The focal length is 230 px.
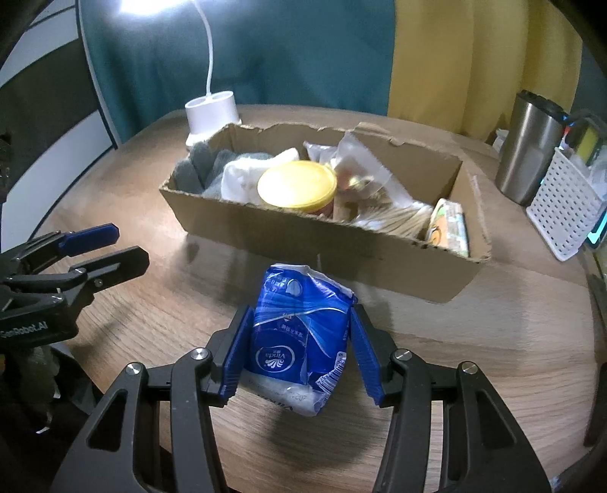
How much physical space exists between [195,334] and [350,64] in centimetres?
50.0

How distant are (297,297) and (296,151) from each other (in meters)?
0.156

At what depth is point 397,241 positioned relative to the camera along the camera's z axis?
12.3cm

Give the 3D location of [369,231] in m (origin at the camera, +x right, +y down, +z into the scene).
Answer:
(0.038, -0.010, 0.124)

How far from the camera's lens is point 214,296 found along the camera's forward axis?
0.182 m

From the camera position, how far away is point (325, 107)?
0.448 m

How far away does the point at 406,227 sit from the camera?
0.173 metres

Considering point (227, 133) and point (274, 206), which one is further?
point (227, 133)

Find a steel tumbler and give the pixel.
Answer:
(531, 146)

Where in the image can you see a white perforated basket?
(565, 212)

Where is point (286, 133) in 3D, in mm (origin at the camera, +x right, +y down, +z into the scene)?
(-15, -120, 224)

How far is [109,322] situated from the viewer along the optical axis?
164mm

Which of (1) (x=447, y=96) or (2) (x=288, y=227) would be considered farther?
(1) (x=447, y=96)

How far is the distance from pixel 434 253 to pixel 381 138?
5.10 inches

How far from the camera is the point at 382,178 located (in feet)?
0.538

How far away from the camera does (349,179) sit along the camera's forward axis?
167 millimetres

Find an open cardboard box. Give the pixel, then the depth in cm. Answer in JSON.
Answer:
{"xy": [323, 239], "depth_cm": 14.6}

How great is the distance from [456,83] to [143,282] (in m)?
0.576

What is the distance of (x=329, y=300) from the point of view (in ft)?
0.386

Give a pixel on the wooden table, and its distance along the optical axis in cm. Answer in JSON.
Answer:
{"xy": [474, 349], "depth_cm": 13.4}

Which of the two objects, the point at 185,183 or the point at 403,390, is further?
the point at 185,183

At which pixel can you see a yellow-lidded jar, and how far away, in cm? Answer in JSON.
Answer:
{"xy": [297, 183], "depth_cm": 16.1}

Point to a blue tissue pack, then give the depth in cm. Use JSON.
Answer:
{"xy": [300, 334], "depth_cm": 10.8}
